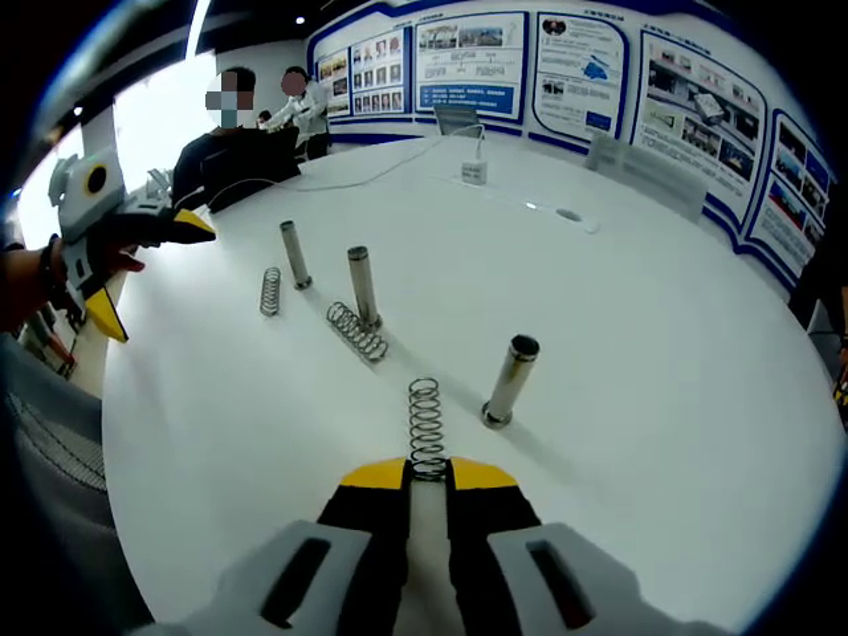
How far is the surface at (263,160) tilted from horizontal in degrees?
79
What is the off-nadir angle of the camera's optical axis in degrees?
46
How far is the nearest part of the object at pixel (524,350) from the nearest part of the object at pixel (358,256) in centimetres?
8.6
